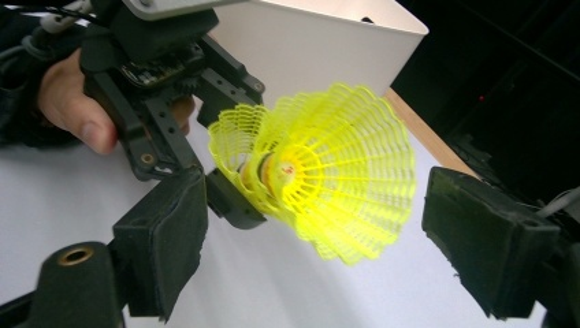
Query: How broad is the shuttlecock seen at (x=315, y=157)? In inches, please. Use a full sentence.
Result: The physical width of the shuttlecock seen at (x=315, y=157) comes out to 4.0 inches.
